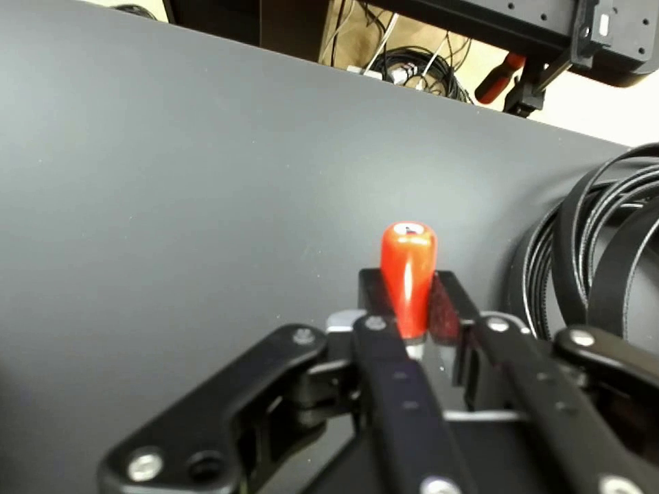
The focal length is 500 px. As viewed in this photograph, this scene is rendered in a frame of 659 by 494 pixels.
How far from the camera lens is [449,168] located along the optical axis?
1.291 feet

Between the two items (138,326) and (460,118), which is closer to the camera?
(138,326)

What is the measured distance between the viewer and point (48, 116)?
14.17 inches

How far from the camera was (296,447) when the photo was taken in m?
0.116

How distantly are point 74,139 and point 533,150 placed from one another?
349mm

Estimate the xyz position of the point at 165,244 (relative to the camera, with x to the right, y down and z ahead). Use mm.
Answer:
(-115, -2, 352)

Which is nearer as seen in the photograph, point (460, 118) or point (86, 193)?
point (86, 193)

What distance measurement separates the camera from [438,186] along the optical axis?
38.9cm

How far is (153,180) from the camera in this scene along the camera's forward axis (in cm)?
36.0

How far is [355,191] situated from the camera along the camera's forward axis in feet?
1.243

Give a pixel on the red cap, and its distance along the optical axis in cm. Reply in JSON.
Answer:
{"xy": [408, 267], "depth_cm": 16.1}

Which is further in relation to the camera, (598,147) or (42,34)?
(598,147)

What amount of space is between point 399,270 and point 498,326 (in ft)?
0.136

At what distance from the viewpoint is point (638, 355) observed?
4.54 inches

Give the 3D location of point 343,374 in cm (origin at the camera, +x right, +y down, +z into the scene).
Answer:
(0.3, 3.1, 12.0)

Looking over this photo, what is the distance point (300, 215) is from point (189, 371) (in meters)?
0.133

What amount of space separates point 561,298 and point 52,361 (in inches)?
13.11

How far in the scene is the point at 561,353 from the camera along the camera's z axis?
0.397 feet
